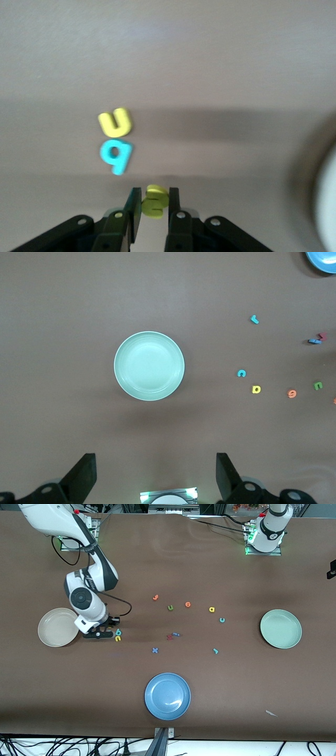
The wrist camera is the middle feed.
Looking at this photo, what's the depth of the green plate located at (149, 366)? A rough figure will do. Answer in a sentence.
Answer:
The scene depth at the green plate located at (149, 366) is 586 mm.
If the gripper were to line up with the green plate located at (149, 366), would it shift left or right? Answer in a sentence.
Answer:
For alignment with the green plate located at (149, 366), the direction of travel is left.
